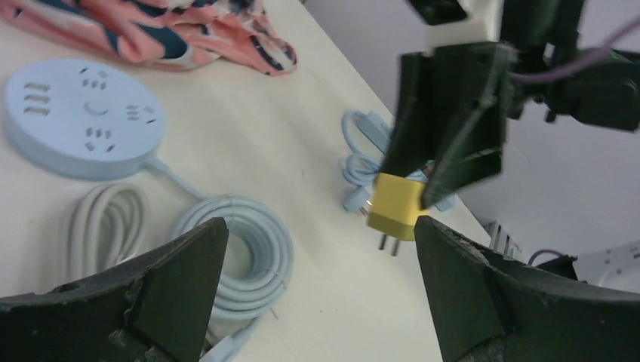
in the photo, does the cloth at (165,34) have to go down or up to get to the yellow plug?
Answer: Down
I need to know whether the yellow plug is narrow enough for fingers that open to 70 mm. Is it? Yes or no?
Answer: Yes
In the camera view, which way is the yellow plug from the cloth at (165,34): left or right?
Answer: Right
